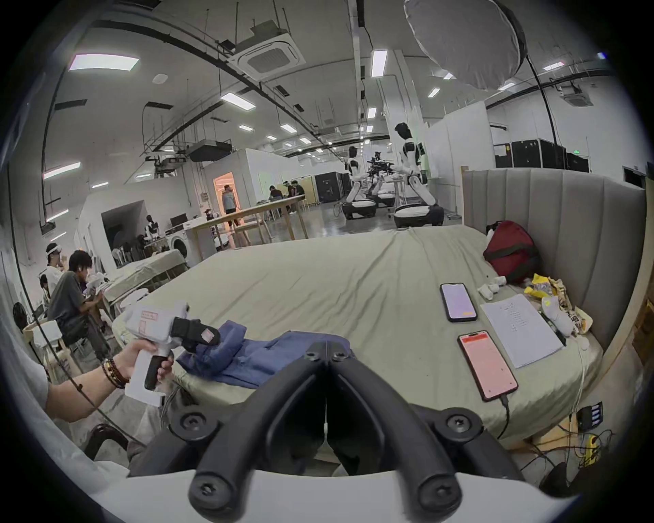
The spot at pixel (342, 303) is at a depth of 55.4 cm.
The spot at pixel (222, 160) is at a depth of 645.4 cm.
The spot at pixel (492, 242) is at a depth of 55.0 cm.
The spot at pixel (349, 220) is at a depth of 418.9 cm.
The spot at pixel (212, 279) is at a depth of 95.7 cm.
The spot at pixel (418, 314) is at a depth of 43.8 cm.
